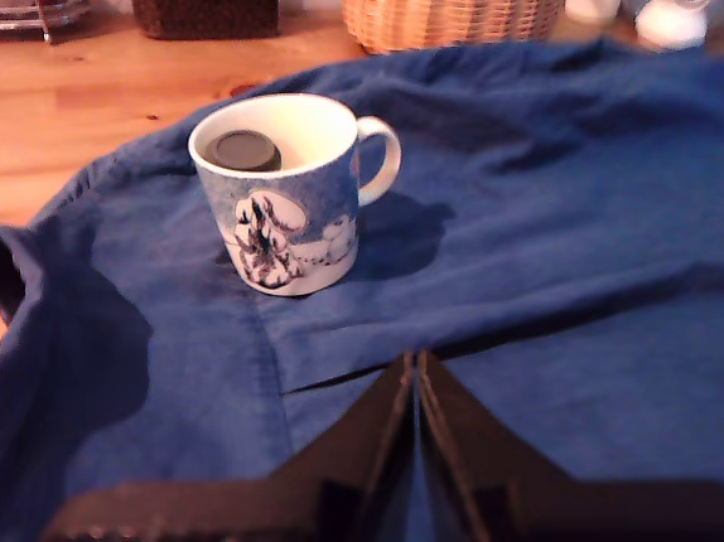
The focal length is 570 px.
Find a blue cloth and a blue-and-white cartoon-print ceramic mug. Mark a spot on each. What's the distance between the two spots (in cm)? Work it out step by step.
Blue cloth: at (588, 252), depth ~ 36.0 cm
Blue-and-white cartoon-print ceramic mug: at (286, 196), depth ~ 26.2 cm
Difference in the image plane ~ 17.5 cm
Depth difference = 36.0 - 26.2 = 9.8 cm
Straight-line distance = sqrt(difference in the image plane**2 + depth difference**2) = sqrt(17.5**2 + 9.8**2) = 20.1 cm
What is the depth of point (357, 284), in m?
0.318
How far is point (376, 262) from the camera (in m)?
0.335
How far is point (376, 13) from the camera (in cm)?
55.0
